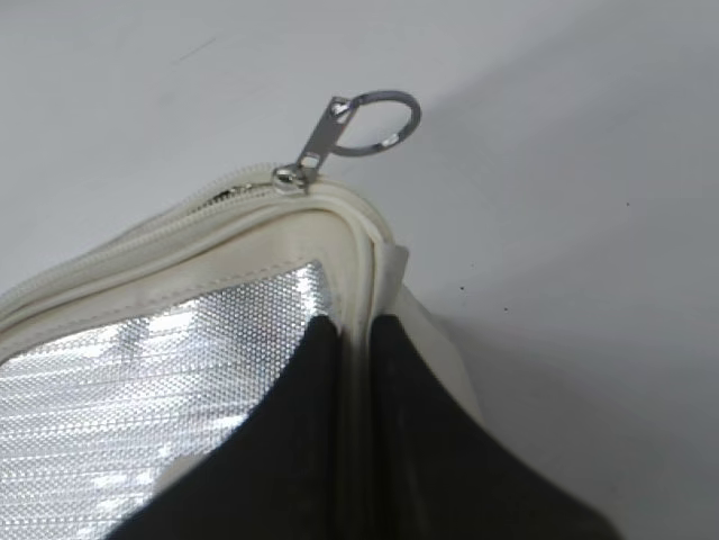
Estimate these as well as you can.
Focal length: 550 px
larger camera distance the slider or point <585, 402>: The slider
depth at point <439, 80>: 28 cm
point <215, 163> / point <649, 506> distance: 25 cm
